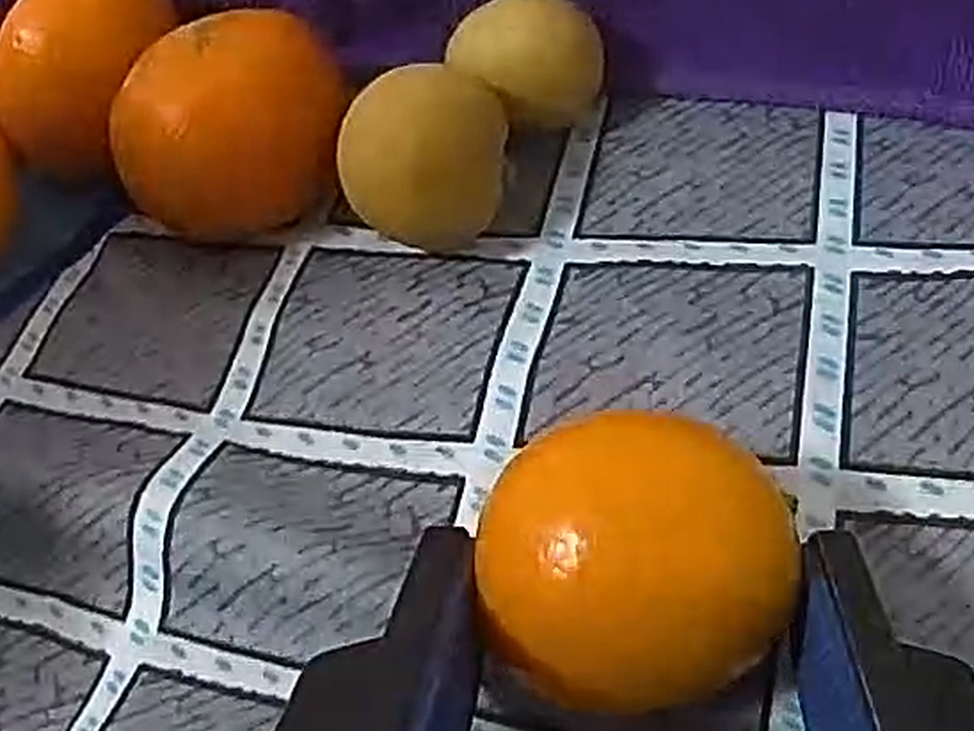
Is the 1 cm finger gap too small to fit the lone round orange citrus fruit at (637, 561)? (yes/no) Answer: Yes
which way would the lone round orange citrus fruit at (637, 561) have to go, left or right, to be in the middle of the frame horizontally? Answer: left
